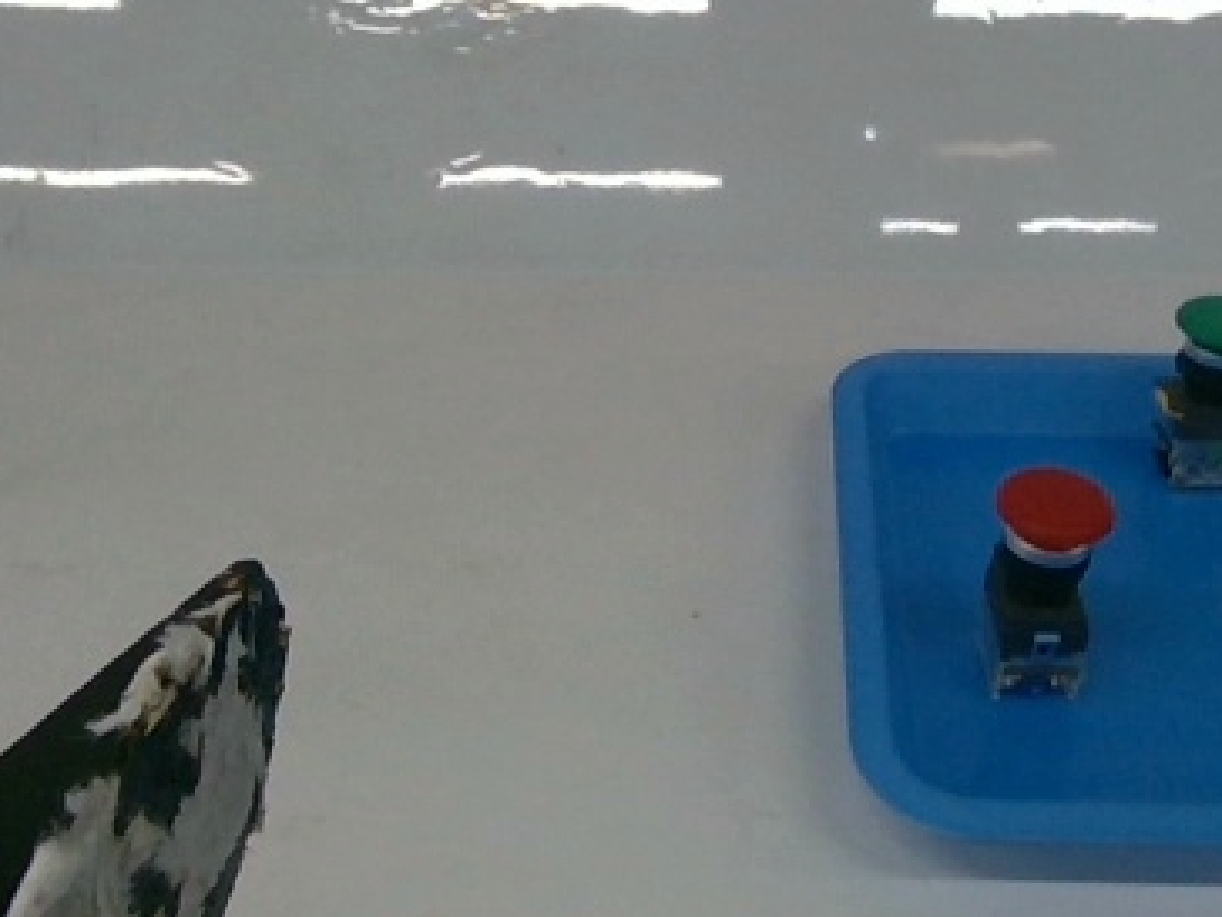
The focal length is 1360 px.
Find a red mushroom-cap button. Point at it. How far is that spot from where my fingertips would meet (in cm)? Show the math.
Where the fingertips would meet: at (841, 592), depth ≈ 10.0 cm
Red mushroom-cap button: at (1055, 508), depth ≈ 42.9 cm
Ahead = object depth - fingertip depth = 42.9 - 10.0 = 32.9 cm
Right of the fingertips ≈ 9.7 cm
Down from the fingertips ≈ 4.8 cm
Total distance = sqrt(ahead^2 + right^2 + down^2) = sqrt(32.9^2 + 9.7^2 + 4.8^2) = 34.6 cm
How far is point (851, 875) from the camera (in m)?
0.397
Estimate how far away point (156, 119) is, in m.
0.757
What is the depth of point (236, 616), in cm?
9.0
